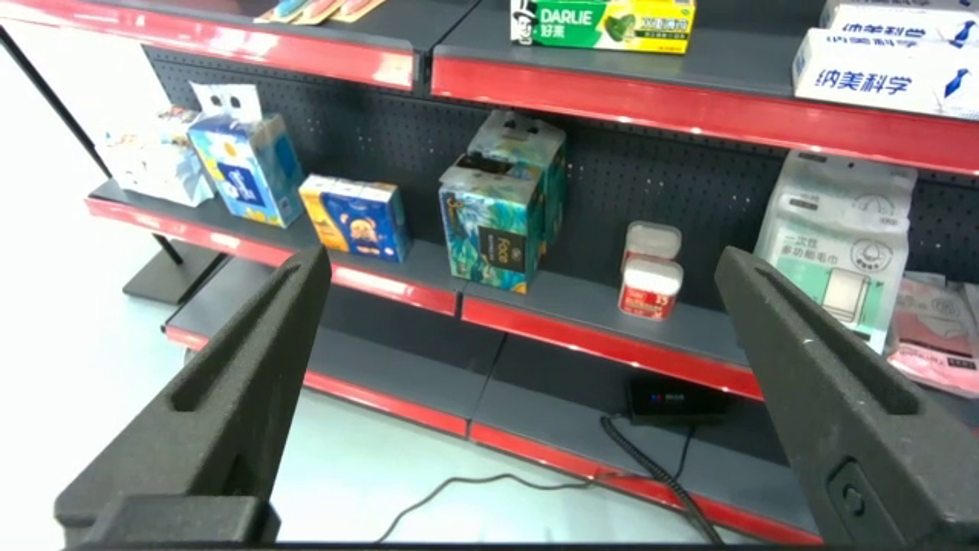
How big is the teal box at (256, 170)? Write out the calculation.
True size ≈ 19.5 cm
Opposite edges: (230, 117), (284, 225)
Size in the image = sqrt((284 - 230)^2 + (225 - 117)^2) = 121 px
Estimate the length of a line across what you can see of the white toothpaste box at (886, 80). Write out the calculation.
True size ≈ 5.7 cm
Opposite edges: (883, 108), (892, 38)
Size in the image = sqrt((892 - 883)^2 + (108 - 38)^2) = 71 px
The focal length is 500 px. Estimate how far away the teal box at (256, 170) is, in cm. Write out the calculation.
Distance from the camera = focal length * true size / size in the image = 500 * 19.5 / 121 = 80.6 cm
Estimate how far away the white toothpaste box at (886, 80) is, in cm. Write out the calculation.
Distance from the camera = focal length * true size / size in the image = 500 * 5.7 / 71 = 40.1 cm
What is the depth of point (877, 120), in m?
0.436
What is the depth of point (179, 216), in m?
0.933
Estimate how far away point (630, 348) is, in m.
0.751
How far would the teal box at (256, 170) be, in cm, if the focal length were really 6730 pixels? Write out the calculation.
Distance from the camera = focal length * true size / size in the image = 6730 * 19.5 / 121 = 1084.6 cm
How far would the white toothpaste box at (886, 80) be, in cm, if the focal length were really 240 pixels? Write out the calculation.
Distance from the camera = focal length * true size / size in the image = 240 * 5.7 / 71 = 19.3 cm
